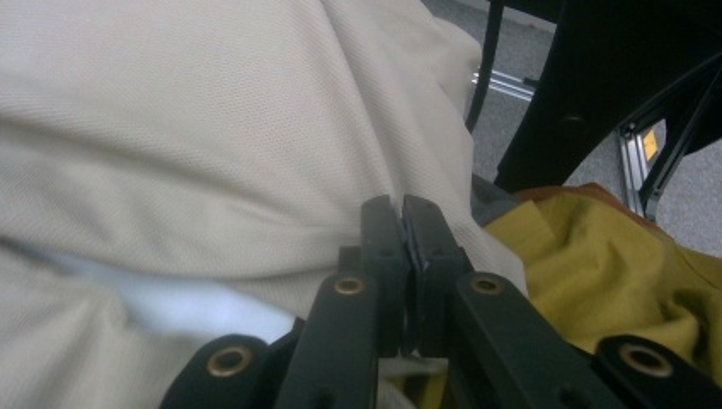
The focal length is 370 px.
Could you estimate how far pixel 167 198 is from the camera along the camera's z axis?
0.096 m

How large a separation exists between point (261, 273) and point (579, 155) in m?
0.328

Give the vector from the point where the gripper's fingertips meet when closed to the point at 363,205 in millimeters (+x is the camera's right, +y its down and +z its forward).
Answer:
(-9, -7, -13)

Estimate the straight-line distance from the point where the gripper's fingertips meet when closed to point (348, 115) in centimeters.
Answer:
3.9

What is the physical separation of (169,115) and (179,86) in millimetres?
12

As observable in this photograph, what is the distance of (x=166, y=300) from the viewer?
9.4 cm

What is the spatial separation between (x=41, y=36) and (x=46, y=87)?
23 millimetres

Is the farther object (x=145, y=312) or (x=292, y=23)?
(x=292, y=23)

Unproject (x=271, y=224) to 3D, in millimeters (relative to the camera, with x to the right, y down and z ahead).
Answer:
(-24, 5, 98)

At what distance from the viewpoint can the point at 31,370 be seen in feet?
0.258

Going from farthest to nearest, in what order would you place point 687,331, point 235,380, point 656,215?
point 656,215, point 687,331, point 235,380

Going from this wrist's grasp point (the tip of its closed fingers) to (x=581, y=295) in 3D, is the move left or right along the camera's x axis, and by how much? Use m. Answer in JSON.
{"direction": "right", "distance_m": 0.105}

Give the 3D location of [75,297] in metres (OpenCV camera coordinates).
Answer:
(-0.069, 0.022, 0.088)

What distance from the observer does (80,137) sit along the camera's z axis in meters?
0.093

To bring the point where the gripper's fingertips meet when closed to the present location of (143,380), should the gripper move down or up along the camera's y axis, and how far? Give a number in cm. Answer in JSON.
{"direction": "down", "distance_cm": 3.3}

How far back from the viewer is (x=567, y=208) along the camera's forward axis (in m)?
0.244

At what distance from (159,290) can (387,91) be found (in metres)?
0.092

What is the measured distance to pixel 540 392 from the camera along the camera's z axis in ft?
0.155

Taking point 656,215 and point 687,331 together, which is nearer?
point 687,331

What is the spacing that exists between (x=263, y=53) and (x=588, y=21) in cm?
21.7

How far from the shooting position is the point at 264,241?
96 millimetres

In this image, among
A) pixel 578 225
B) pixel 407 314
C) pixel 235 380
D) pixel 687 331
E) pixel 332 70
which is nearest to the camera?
pixel 235 380

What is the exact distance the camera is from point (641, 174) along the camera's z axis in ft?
2.858

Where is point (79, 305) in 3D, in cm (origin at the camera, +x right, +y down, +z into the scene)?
(-6.7, 2.4, 8.8)

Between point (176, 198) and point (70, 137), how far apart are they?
0.030 m

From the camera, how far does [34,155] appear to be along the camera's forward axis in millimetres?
93
